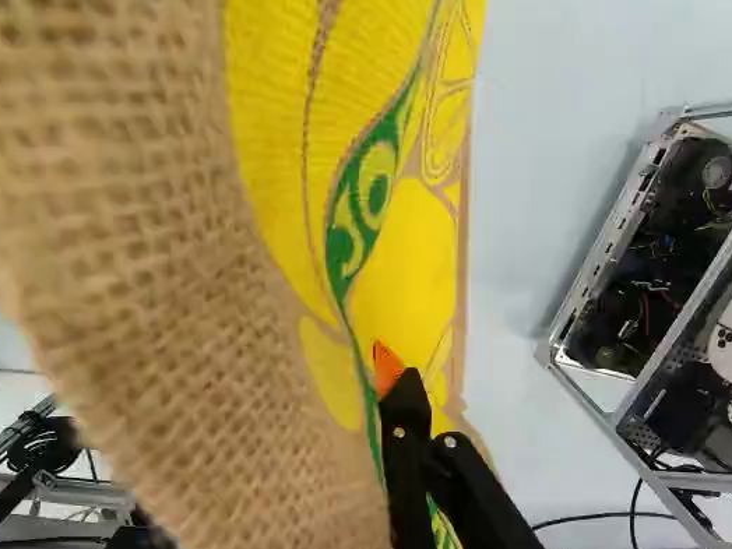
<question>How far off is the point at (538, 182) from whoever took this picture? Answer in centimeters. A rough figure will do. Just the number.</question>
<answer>71</answer>
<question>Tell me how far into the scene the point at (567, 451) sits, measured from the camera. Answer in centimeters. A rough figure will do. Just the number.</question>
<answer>93</answer>
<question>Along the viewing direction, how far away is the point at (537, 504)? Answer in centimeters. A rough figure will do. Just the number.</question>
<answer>99</answer>
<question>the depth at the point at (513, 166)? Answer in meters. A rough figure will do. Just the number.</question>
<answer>0.70</answer>
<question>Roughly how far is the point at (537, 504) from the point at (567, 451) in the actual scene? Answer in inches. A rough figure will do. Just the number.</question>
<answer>9</answer>
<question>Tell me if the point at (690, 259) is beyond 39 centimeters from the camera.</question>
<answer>Yes.</answer>
